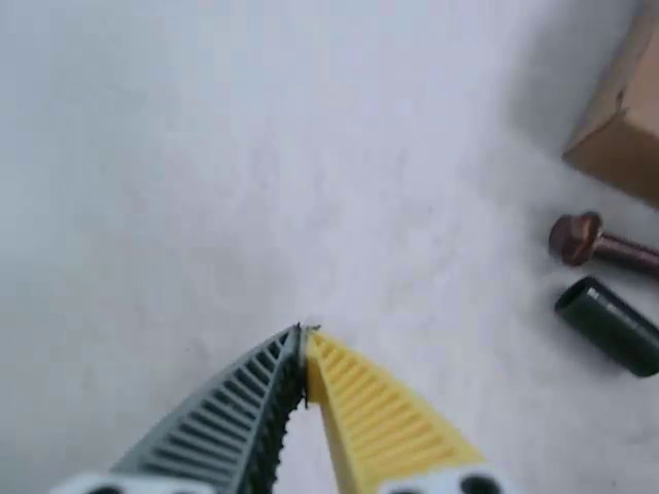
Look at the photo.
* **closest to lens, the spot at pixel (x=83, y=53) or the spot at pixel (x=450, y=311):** the spot at pixel (x=450, y=311)
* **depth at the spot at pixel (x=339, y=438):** 9.4cm
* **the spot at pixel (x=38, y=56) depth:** 19.8cm
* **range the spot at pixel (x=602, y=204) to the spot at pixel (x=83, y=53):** 22.1cm
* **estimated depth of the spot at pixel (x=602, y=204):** 18.1cm
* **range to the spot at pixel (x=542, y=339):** 16.9cm
